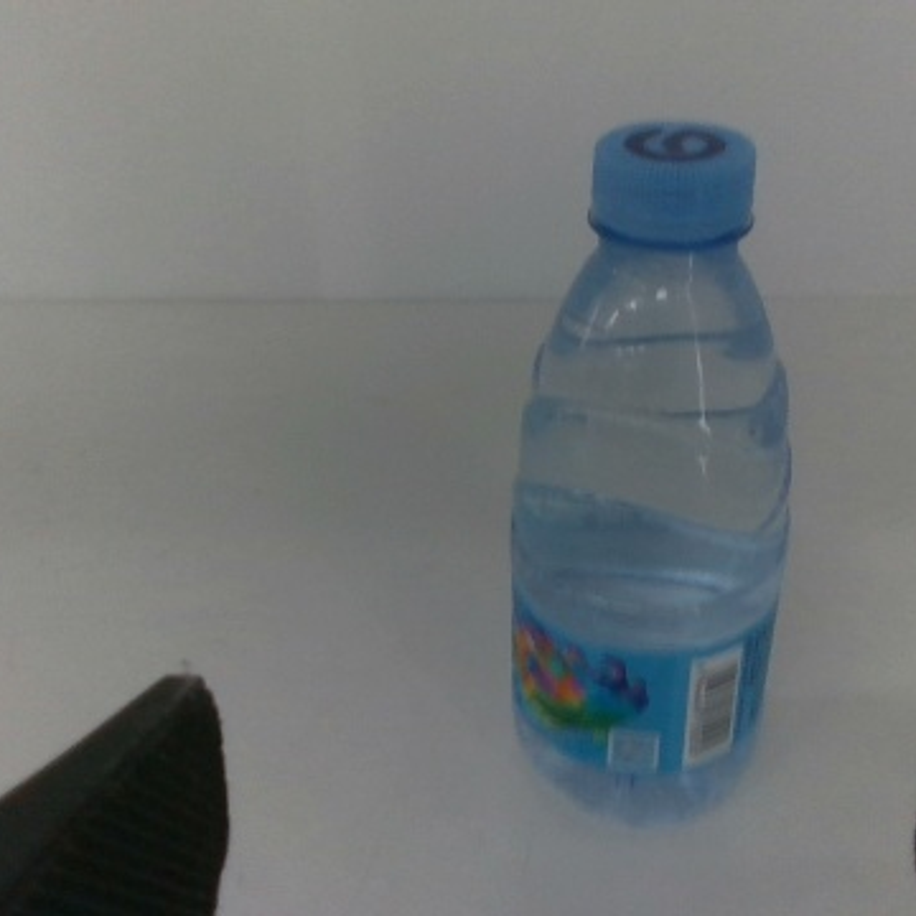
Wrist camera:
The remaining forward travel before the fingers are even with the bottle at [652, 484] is 131 millimetres.
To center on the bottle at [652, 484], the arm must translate right.
